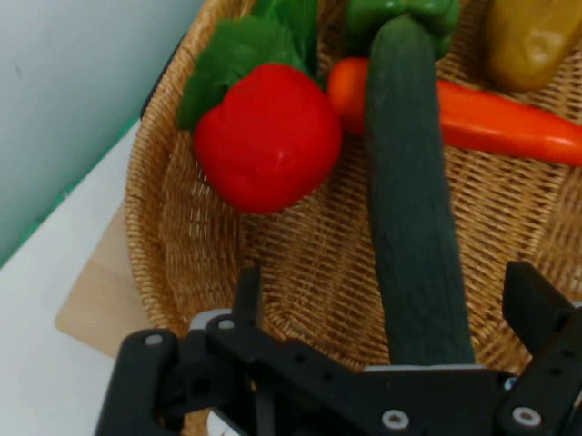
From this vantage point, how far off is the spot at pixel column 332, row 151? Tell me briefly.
Roughly 0.295 metres from the viewpoint.
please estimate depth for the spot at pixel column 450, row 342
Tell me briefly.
It's 0.225 metres away.
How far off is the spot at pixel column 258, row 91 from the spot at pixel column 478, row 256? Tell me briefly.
About 0.157 metres apart.
